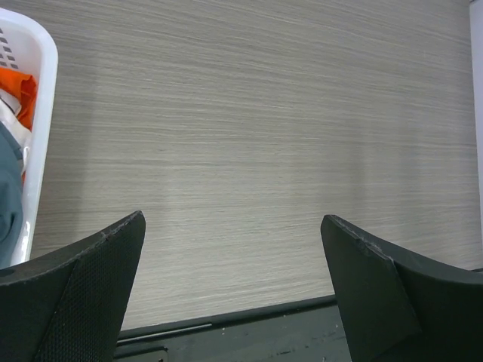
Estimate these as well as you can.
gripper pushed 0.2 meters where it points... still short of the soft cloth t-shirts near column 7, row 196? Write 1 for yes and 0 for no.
0
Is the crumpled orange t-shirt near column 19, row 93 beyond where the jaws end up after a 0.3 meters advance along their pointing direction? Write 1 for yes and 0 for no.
0
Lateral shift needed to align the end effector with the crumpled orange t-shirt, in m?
left 0.241 meters
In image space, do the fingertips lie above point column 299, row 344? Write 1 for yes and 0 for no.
1
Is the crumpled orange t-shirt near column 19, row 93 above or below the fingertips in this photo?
above
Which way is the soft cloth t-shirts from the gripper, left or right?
left
